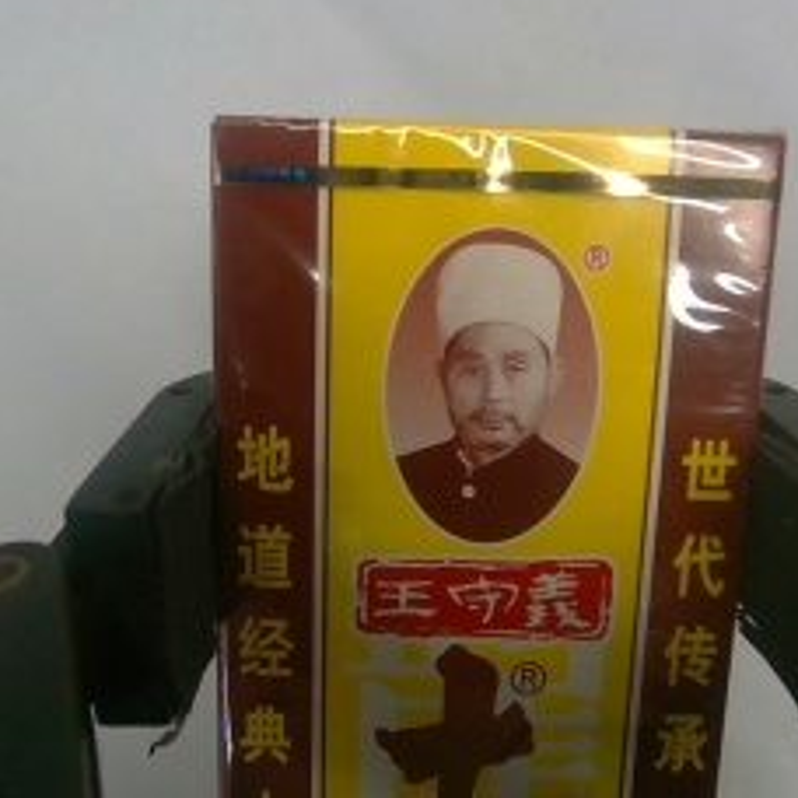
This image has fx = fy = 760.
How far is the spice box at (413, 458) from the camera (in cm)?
8.0
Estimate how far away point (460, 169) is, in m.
0.074
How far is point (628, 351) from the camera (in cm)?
7.7
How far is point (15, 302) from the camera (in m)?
0.162
